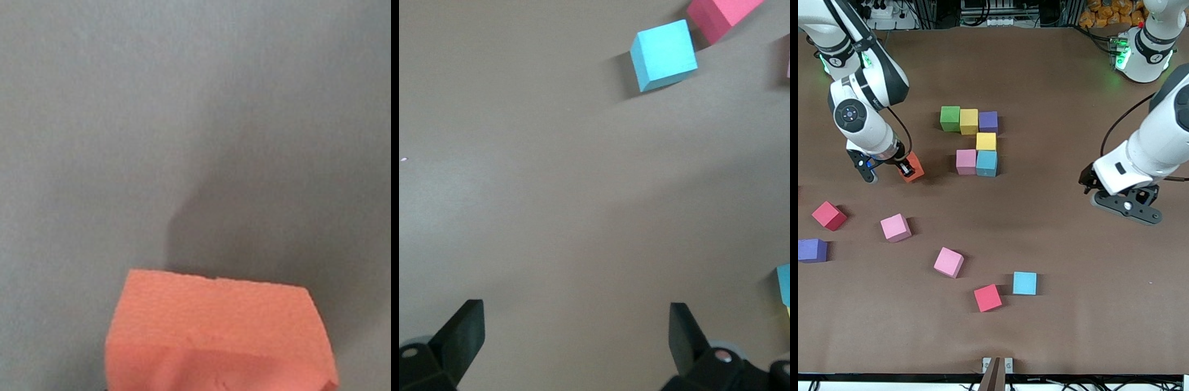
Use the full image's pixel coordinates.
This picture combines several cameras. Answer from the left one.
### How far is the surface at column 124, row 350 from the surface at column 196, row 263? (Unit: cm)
8.1 cm

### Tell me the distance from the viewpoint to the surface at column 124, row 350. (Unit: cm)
13.6 cm

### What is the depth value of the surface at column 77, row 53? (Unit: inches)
7.8 in

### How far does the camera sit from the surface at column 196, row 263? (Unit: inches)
8.4 in

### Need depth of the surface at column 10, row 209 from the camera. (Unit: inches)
8.3 in

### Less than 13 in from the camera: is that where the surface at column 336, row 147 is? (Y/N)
Y

